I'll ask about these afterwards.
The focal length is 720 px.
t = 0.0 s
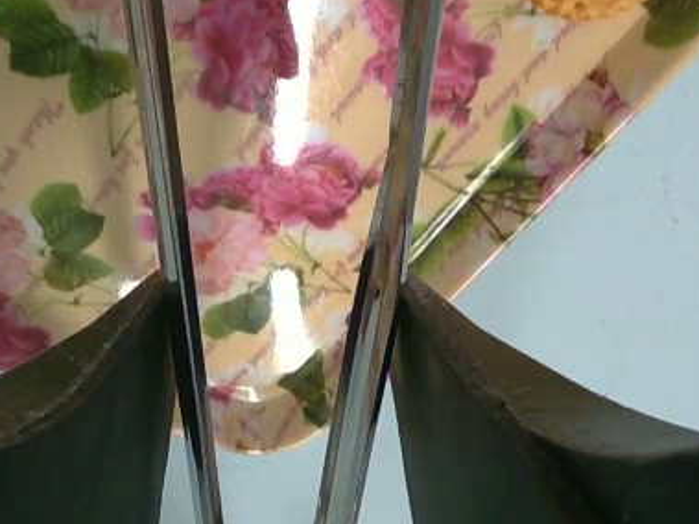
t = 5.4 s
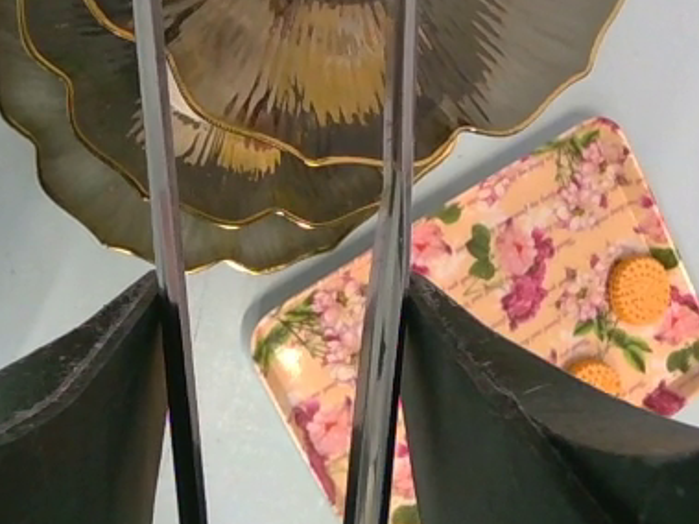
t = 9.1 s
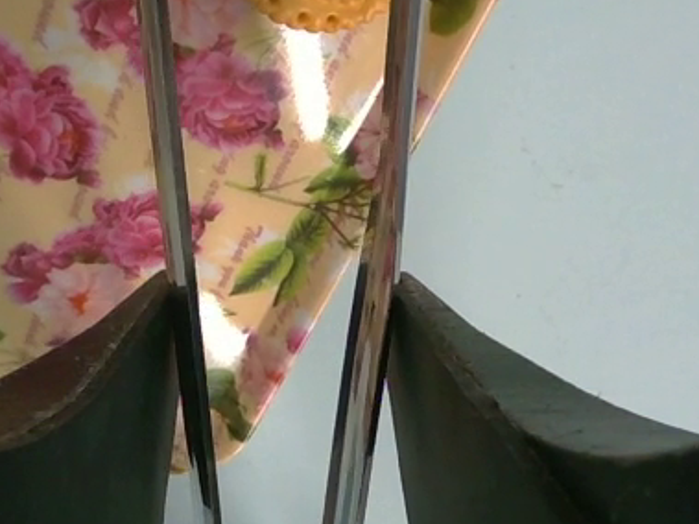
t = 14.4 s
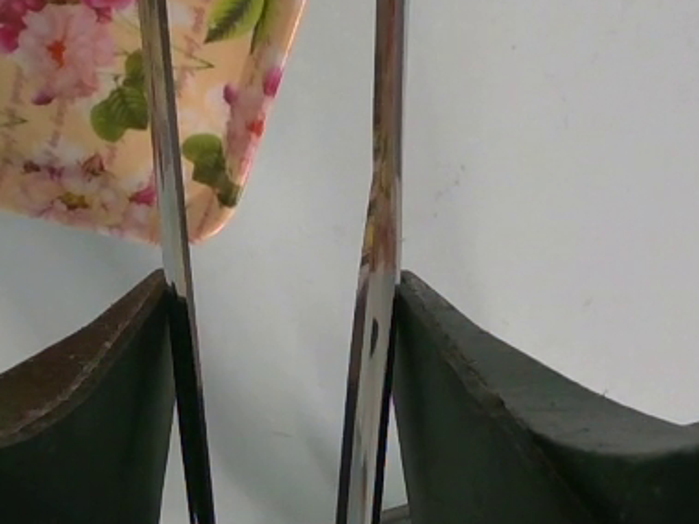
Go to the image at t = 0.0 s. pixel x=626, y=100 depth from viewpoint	0.200m
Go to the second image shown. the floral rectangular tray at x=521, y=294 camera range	0.494m
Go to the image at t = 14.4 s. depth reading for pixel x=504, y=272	0.305m
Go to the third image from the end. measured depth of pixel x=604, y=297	0.517m
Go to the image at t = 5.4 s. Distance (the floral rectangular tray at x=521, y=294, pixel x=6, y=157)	0.333m
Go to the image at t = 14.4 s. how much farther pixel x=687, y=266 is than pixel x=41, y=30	0.098m
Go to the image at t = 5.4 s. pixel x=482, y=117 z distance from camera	0.193m
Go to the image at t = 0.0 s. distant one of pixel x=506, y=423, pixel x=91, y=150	pixel x=91, y=150
